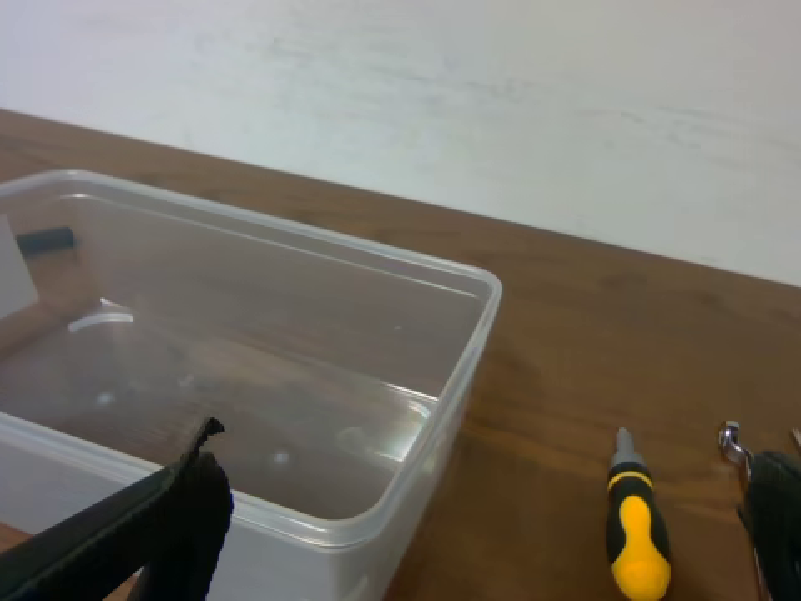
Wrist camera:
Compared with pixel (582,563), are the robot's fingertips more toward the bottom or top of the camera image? top
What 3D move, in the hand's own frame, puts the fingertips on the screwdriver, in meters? right by 0.073; down by 0.137; forward by 0.114
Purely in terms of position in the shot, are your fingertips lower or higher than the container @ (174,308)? lower
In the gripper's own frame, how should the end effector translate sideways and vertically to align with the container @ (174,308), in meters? left by 0.220; down by 0.093
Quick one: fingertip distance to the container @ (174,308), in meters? 0.360
